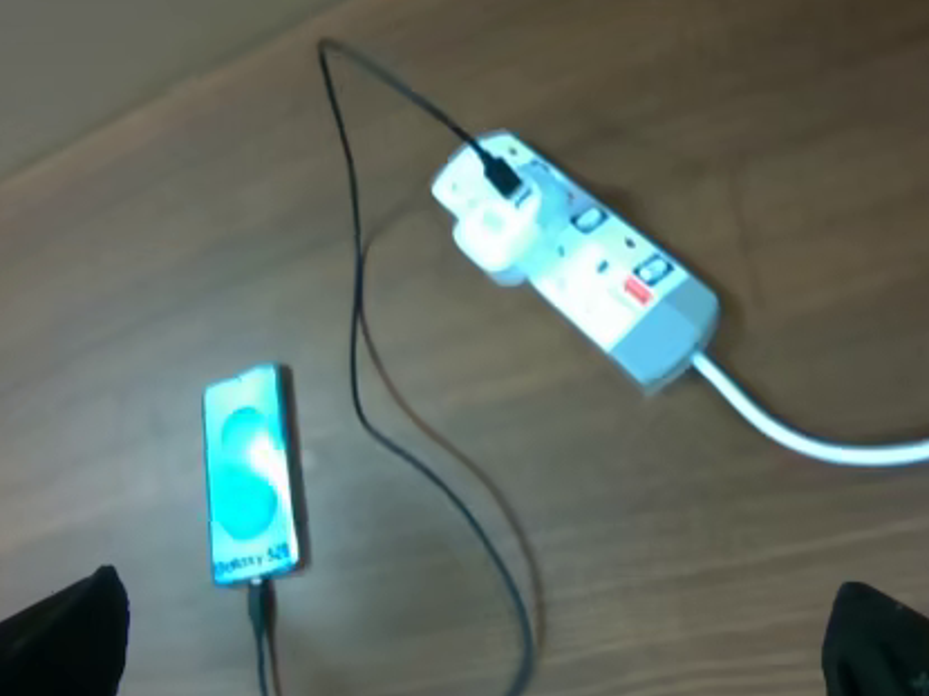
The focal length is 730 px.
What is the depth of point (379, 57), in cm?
58.7
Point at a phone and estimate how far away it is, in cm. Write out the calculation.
Position in the image: (251, 462)
Edges: (247, 370), (258, 578)
Apparent size = √((258 - 247)² + (578 - 370)²) = 208 px
True size ≈ 14.5 cm
Depth = focal length × true size / apparent size = 730 × 14.5 / 208 = 50.9 cm
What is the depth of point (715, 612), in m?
0.372
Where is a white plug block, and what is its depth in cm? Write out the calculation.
Position in the image: (551, 240)
Edges: (543, 297), (609, 210)
Apparent size = √((609 - 543)² + (297 - 210)²) = 109 px
True size ≈ 6.7 cm
Depth = focal length × true size / apparent size = 730 × 6.7 / 109 = 44.9 cm
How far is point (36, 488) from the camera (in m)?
0.582
